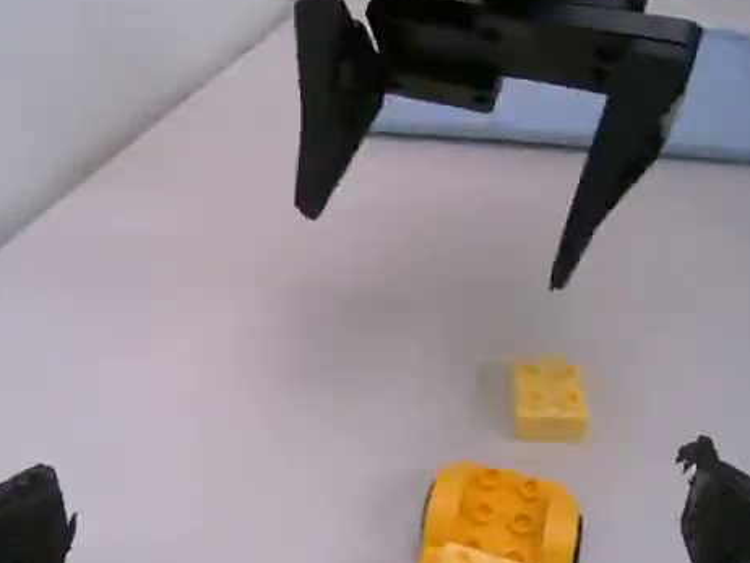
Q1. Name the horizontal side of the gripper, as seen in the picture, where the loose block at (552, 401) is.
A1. right

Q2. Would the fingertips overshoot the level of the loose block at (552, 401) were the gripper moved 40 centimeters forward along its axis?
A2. yes

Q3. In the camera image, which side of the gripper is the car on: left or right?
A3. right

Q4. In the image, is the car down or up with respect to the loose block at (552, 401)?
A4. down

